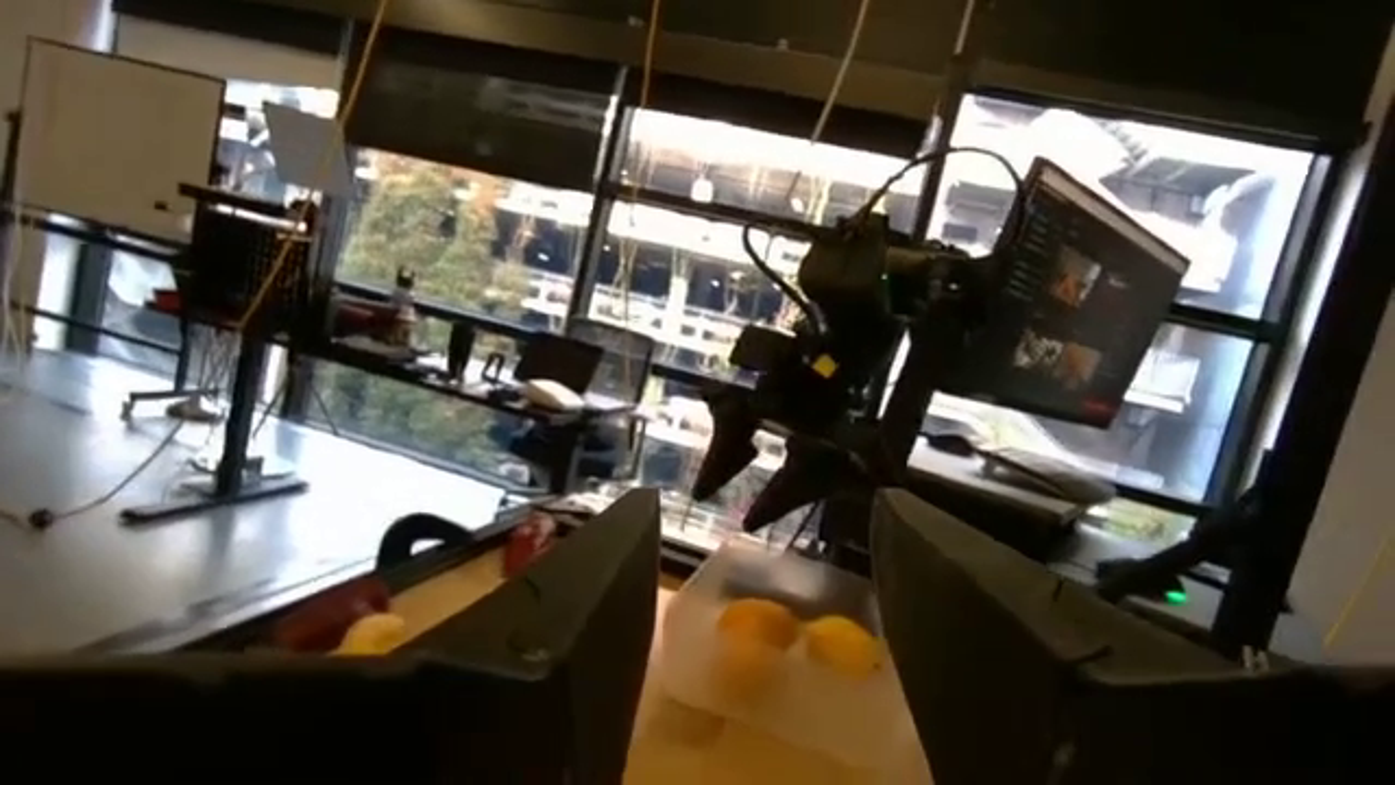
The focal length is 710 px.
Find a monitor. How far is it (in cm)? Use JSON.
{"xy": [1086, 271], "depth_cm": 111.2}
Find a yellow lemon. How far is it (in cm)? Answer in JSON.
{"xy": [844, 646], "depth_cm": 62.2}
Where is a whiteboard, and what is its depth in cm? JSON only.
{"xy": [118, 121], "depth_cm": 330.9}
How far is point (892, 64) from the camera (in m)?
3.11
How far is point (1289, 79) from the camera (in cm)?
282.0
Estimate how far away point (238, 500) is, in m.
2.78
